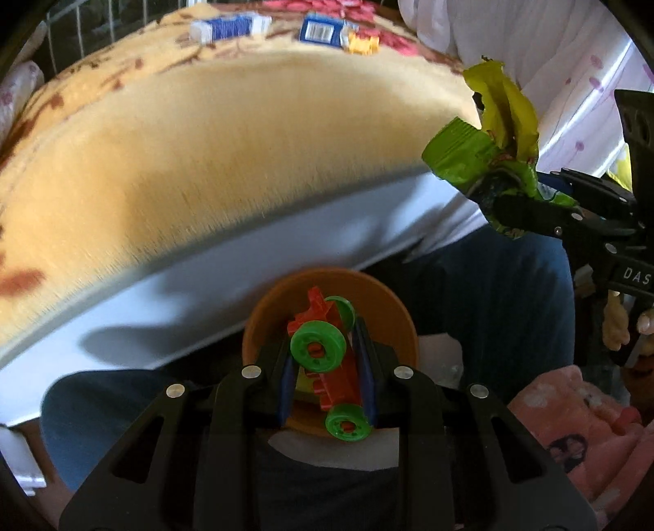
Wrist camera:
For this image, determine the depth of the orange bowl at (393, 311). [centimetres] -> 37.2cm
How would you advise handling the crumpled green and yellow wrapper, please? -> Pinch it gently by a folded edge
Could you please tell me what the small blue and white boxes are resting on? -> A yellow patterned blanket
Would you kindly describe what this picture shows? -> A gripper holds a red toy with green wheels above a round orange-brown container, beside a bed with a yellow blanket, while another black gripper holds a green and yellow wrapper.
